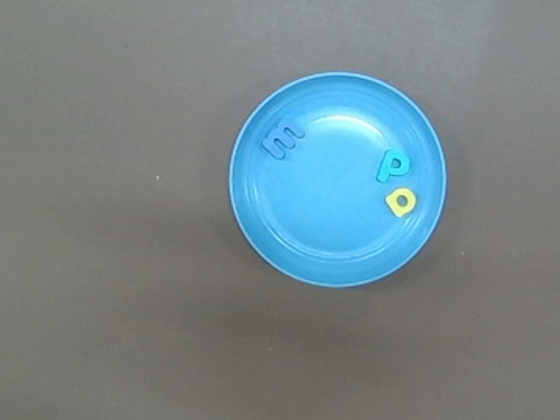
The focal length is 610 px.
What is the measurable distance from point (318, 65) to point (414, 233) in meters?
0.180

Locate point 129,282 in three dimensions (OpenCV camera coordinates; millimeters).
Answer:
(-148, 72, 613)

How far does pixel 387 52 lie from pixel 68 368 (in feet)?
1.468

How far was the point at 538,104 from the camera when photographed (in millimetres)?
554

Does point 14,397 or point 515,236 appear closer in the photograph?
point 515,236

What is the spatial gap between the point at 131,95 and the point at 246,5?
13.6 cm

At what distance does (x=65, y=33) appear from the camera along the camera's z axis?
0.576 meters

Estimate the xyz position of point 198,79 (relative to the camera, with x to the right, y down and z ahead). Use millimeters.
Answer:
(-75, -121, 574)

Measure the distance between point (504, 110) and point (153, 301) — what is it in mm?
386

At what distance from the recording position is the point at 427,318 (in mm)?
597

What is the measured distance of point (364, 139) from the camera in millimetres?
565

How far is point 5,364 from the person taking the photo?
0.638 metres

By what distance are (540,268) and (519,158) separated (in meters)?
0.111

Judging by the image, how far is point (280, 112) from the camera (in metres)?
0.562

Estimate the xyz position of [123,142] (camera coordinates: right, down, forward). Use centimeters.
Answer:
(-14.8, -6.4, 58.9)

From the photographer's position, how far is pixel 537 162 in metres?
0.563

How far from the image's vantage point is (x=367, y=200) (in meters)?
0.574

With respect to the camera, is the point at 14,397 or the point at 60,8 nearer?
the point at 60,8

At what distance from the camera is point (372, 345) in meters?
0.606

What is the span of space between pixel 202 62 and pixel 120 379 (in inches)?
13.01

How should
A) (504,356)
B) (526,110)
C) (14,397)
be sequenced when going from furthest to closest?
1. (14,397)
2. (504,356)
3. (526,110)

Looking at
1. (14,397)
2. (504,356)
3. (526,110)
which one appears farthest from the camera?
(14,397)
